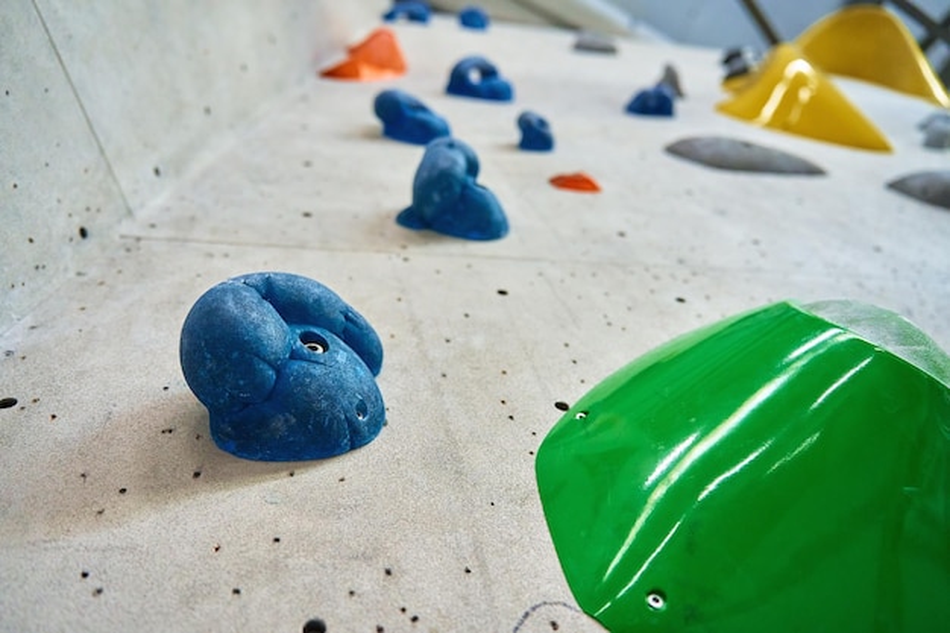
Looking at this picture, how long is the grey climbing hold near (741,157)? 1.1ft
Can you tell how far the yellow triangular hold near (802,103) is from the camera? 6.8ft
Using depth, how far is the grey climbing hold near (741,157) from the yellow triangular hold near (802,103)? 1.6ft
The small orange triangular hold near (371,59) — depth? 6.9ft
